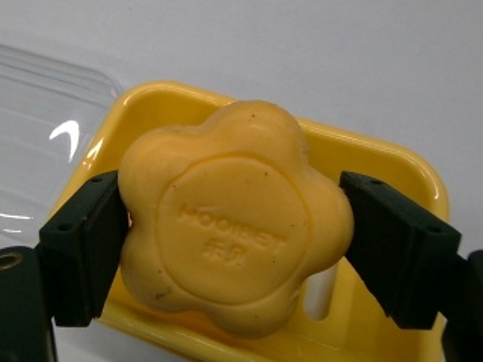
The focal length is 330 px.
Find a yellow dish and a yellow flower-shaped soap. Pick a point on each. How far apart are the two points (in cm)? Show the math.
Yellow dish: at (353, 335), depth ≈ 12.0 cm
Yellow flower-shaped soap: at (242, 216), depth ≈ 7.3 cm
Offset across the image ≈ 6.8 cm
Depth offset = 12.0 − 7.3 = 4.7 cm
Total distance = √(offset across the image² + depth offset²) = √(6.8² + 4.7²) = 8.3 cm
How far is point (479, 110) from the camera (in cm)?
17.4
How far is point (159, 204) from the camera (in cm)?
7.5
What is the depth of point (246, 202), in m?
0.072
